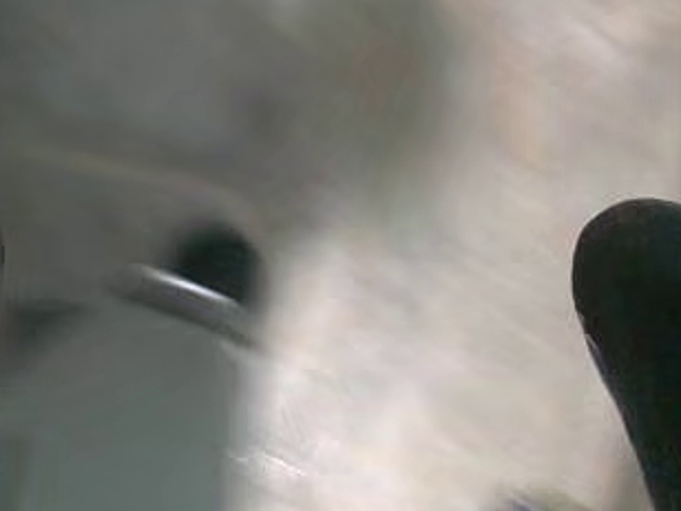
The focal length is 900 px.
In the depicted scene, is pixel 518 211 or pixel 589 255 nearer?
pixel 589 255

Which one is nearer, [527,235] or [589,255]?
[589,255]

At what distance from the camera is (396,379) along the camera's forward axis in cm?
64.8

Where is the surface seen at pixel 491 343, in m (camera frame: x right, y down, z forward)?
(0.103, 0.060, 0.655)

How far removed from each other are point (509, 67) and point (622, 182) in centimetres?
11.2

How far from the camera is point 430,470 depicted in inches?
25.85

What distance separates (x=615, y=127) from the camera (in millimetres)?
654

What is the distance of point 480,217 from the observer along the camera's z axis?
0.647 m

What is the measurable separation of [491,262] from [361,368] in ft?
0.383

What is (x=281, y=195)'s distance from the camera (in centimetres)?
62.5

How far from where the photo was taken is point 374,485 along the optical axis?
0.652 m

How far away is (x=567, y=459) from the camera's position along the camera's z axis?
0.668 metres

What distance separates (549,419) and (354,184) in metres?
0.212

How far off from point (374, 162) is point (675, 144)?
0.210 meters

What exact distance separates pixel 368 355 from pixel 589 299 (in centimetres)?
54.0

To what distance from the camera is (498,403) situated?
659 millimetres

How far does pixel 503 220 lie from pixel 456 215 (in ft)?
0.107

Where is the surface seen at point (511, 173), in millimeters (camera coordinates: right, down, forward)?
(117, -58, 647)

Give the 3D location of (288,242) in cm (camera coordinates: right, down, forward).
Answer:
(-3.7, -1.0, 62.8)

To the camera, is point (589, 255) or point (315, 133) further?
point (315, 133)

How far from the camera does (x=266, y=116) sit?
618 millimetres
